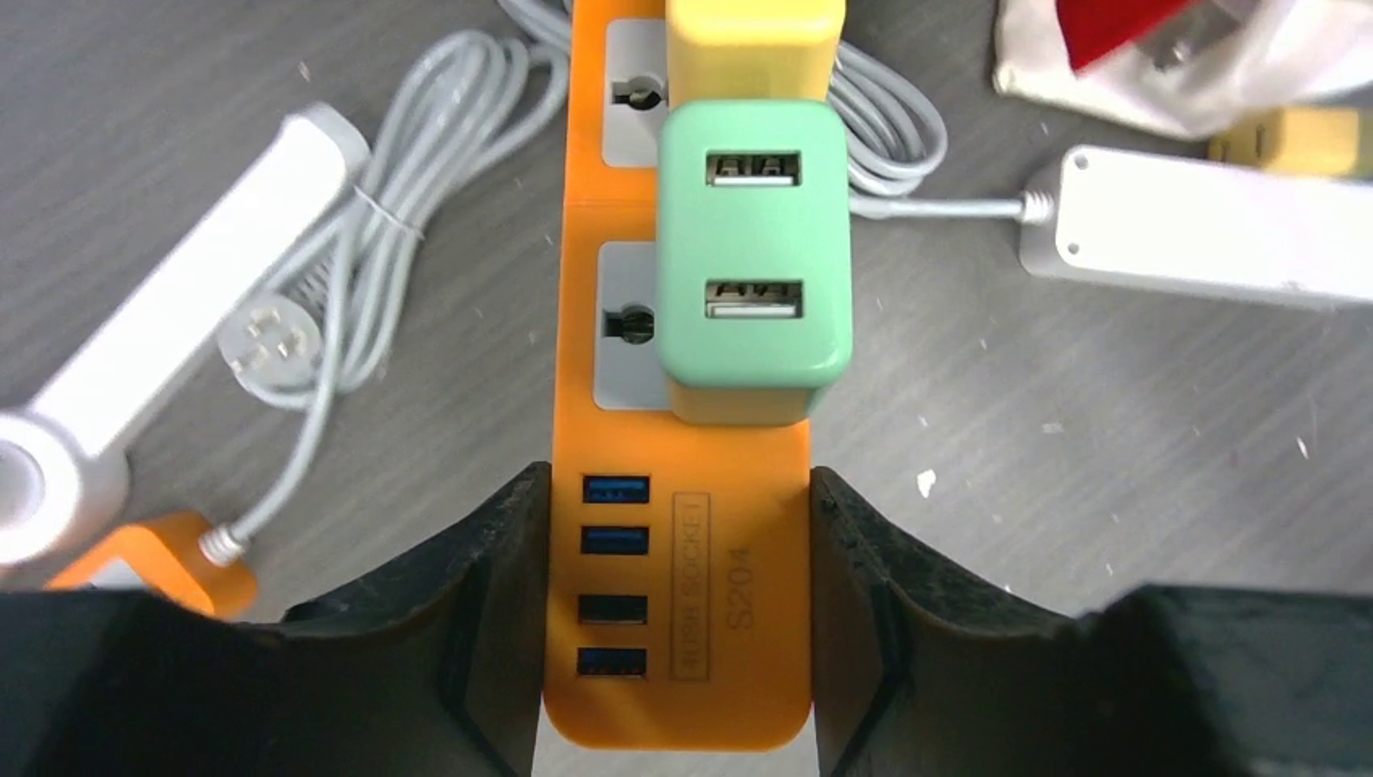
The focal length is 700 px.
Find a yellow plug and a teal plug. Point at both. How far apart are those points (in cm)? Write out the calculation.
Yellow plug: pixel (750, 47), depth ≈ 10.4 cm
Teal plug: pixel (755, 254), depth ≈ 9.8 cm
Difference across the image ≈ 3.2 cm
Depth difference = 10.4 - 9.8 = 0.6 cm
Straight-line distance = √(difference across the image² + depth difference²) = √(3.2² + 0.6²) = 3.3 cm
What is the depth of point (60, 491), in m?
0.253
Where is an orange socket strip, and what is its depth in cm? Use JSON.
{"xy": [713, 695], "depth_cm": 11.9}
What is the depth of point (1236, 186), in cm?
28.7
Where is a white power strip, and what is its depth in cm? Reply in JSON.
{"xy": [1169, 225], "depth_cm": 28.5}
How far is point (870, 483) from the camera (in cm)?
31.0
